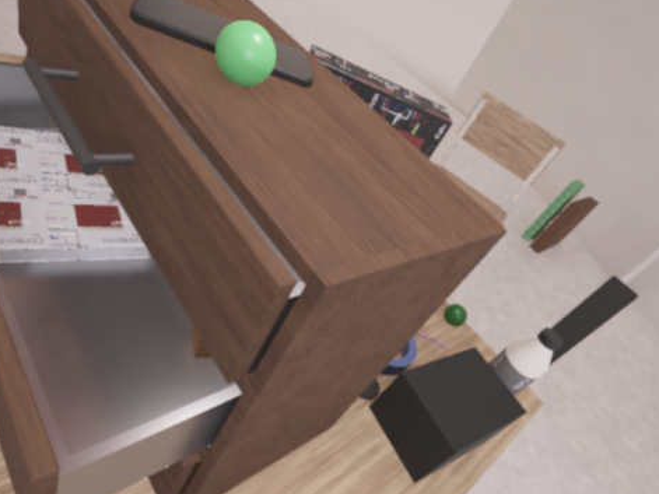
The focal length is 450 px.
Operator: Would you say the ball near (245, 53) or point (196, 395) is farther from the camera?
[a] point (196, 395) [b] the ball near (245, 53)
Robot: a
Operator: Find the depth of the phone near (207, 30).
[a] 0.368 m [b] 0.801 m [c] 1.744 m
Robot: a
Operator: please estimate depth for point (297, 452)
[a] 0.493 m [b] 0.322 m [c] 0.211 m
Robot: a
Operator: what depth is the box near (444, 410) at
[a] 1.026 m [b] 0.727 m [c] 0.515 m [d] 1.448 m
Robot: c
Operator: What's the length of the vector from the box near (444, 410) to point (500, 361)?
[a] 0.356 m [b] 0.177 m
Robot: b
